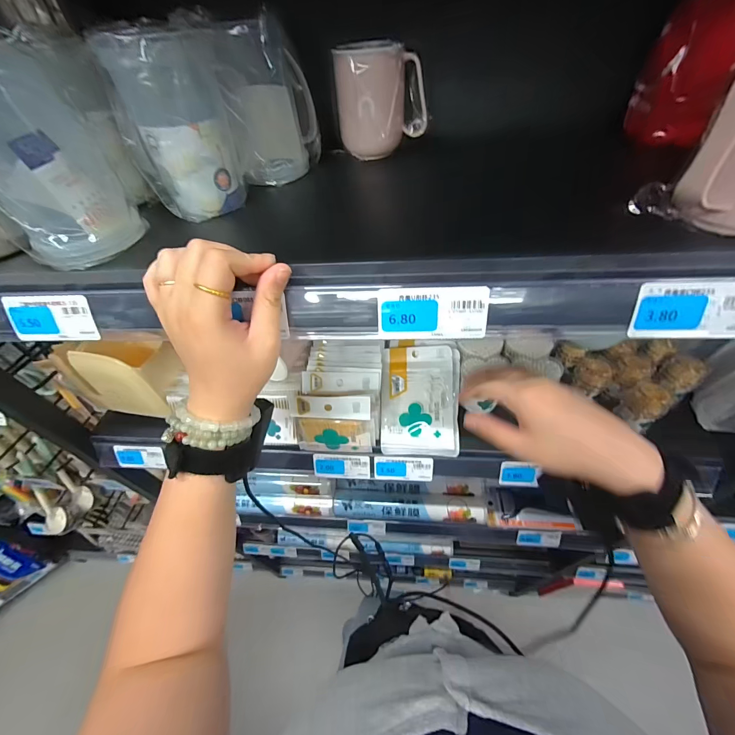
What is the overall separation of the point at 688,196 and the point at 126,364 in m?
0.570

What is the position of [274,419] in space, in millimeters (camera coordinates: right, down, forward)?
(-127, 72, 440)

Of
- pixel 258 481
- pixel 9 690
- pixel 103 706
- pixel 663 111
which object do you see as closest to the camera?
pixel 103 706

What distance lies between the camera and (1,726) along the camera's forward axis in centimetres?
109.5

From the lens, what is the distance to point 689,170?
0.700 ft

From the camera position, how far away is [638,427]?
0.409 meters

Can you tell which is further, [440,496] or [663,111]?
[440,496]

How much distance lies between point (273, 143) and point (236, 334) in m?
0.270

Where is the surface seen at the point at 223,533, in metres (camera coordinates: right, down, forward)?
(-0.123, 0.142, 0.275)

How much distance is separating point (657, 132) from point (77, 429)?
0.827 meters

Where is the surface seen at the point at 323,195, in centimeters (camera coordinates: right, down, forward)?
(-6.0, -23.6, 44.0)

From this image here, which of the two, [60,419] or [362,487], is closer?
[60,419]

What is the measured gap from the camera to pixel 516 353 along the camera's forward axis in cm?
45.5

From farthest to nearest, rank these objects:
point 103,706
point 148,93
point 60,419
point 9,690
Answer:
1. point 9,690
2. point 60,419
3. point 148,93
4. point 103,706

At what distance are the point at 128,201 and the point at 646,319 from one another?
0.434 meters

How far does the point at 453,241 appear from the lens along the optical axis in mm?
498

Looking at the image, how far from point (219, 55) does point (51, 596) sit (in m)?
1.836

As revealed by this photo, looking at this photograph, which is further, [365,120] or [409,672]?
[365,120]

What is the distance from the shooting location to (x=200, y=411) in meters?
0.241

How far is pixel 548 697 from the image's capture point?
219mm

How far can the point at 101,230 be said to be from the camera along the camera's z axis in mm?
280

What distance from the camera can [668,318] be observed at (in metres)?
0.224

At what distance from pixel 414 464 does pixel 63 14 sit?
65.0cm
